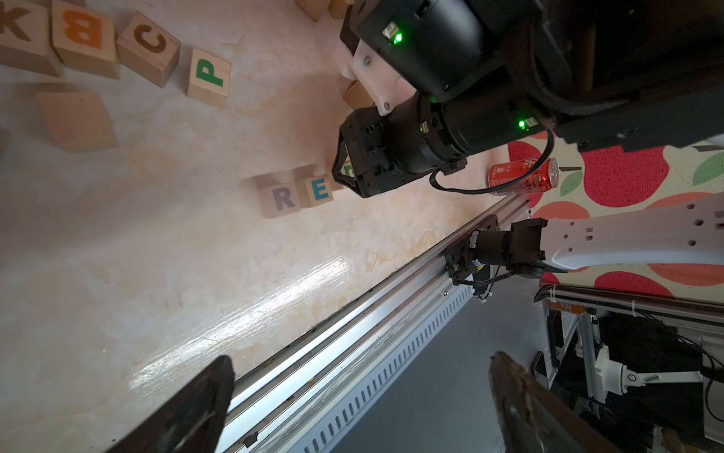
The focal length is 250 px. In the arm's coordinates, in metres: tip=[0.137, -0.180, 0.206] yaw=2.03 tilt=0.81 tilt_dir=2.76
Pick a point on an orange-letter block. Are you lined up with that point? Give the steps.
Orange-letter block: at (84, 32)
Spot straight below the gripper: (236, 284)
Gap right in the picture ≈ -0.103 m
Gap up in the picture ≈ 0.175 m
Picture right, in the arm's axes = (cos(yaw), sin(yaw)) = (cos(2.03), sin(2.03)) = (-0.443, 0.896)
Picture up, in the arm's axes = (-sin(yaw), cos(yaw)) = (-0.896, -0.443)
Move = gap right × picture right + gap up × picture up = -0.103 × (-0.443, 0.896) + 0.175 × (-0.896, -0.443) = (-0.111, -0.170) m
Goal = tip + move = (0.137, -0.180) + (-0.111, -0.170) = (0.026, -0.350) m
Length of the move = √((-0.111)² + (-0.170)²) = 0.203 m
Lined up (within 0.02 m)? 0.203 ≥ 0.02, so no
